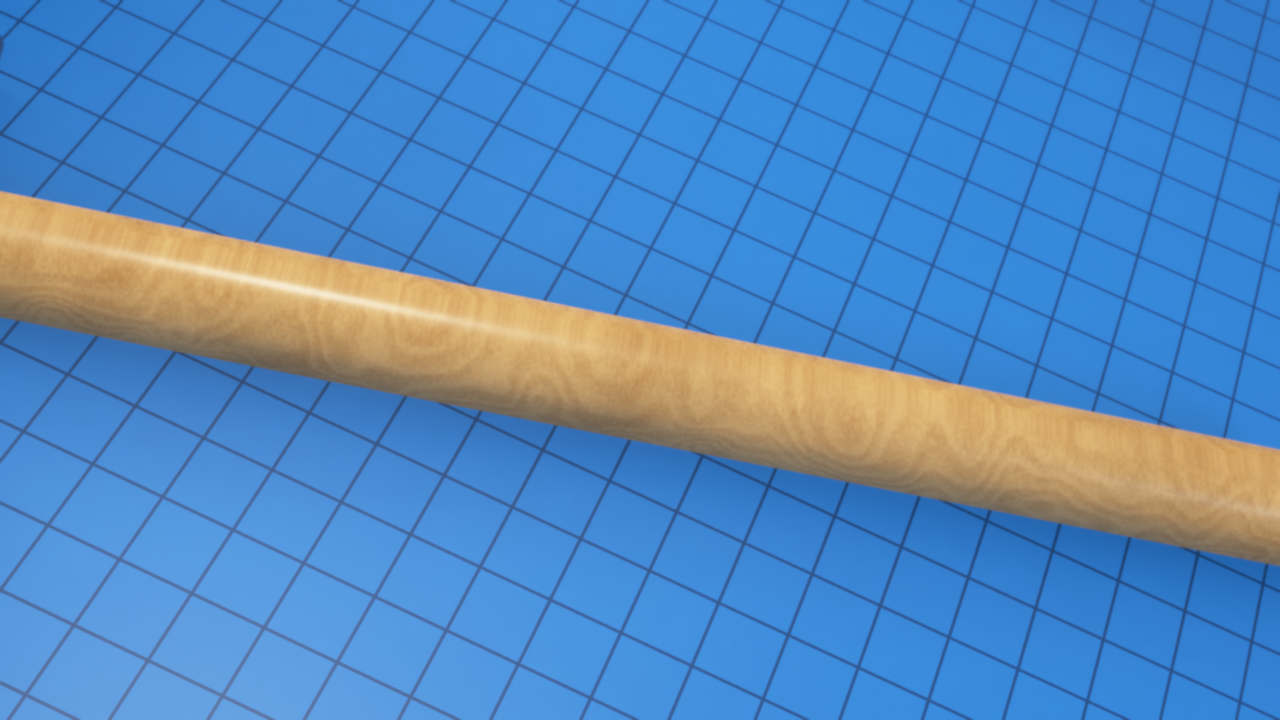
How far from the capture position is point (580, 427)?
0.347 meters

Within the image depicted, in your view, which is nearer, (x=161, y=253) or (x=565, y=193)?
(x=161, y=253)

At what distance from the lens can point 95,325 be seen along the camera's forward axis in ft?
1.095

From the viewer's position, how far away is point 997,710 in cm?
34.1

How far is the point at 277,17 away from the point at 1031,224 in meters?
0.189

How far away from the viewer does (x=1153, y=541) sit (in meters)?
0.361

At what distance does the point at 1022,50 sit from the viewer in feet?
1.483

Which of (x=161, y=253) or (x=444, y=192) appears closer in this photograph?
(x=161, y=253)

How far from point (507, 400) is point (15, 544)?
97 mm

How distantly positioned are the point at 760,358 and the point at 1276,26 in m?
0.224

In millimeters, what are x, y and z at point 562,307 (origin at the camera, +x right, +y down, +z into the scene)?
(-16, -11, 346)

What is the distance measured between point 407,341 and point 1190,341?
191 mm

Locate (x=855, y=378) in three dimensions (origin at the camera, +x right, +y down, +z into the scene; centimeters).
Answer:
(4.4, 0.4, 34.8)

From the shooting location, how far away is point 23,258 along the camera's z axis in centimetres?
32.7

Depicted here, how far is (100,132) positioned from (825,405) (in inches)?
6.74

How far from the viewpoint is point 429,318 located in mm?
336

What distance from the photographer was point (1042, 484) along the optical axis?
34.9 centimetres

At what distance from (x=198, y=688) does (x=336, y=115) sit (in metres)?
0.143

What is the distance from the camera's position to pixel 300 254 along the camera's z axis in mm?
341

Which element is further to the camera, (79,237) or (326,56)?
(326,56)

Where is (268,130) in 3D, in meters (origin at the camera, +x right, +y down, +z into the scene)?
(-0.084, -0.052, 0.387)
